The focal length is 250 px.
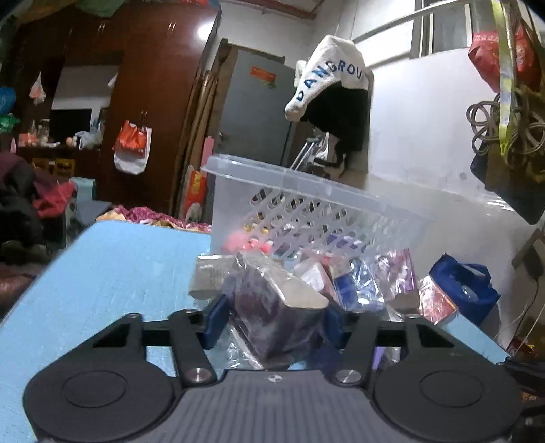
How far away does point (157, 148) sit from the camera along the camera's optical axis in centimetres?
206.8

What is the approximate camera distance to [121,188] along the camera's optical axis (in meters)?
2.08

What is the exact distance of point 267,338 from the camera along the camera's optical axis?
5.07 inches

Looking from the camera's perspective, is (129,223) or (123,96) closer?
(129,223)

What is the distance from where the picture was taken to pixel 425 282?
24.6 cm

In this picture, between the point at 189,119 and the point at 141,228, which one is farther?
the point at 189,119

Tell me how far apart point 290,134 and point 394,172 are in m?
1.88

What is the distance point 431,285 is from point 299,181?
0.601 feet

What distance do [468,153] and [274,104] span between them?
7.530ft

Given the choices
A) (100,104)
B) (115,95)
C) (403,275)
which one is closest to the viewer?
(403,275)

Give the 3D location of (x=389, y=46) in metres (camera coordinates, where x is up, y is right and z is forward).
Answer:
(1.177, 0.703, 1.061)

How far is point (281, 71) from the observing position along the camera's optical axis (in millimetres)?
2366

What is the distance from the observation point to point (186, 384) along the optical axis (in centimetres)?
5.9

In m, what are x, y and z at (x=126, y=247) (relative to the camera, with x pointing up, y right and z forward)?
(-0.007, -0.186, 0.285)

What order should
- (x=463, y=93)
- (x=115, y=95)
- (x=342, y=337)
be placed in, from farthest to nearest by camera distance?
(x=115, y=95) → (x=463, y=93) → (x=342, y=337)

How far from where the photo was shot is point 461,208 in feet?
2.32

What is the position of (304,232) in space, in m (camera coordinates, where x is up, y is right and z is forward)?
(0.010, 0.032, 0.252)

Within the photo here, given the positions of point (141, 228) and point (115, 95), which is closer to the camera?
point (141, 228)

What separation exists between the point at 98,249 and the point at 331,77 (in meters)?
1.28

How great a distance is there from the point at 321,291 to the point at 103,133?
101.85 inches

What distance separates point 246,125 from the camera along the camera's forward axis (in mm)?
2512

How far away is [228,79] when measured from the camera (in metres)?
2.30

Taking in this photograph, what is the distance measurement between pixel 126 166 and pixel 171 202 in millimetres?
573
